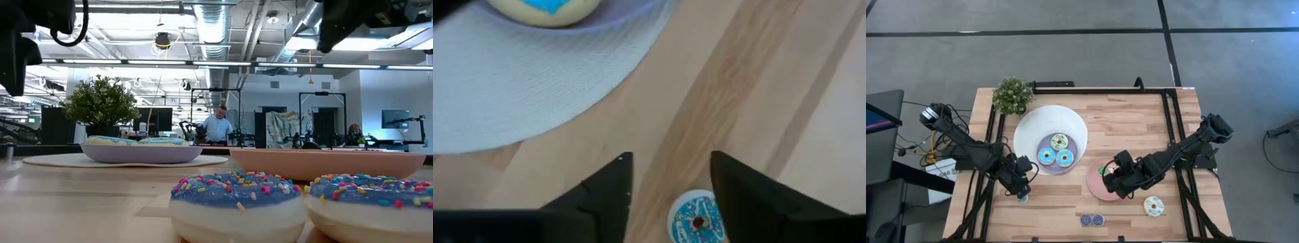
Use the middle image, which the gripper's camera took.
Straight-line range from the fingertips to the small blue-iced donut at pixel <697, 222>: 10.1 cm.
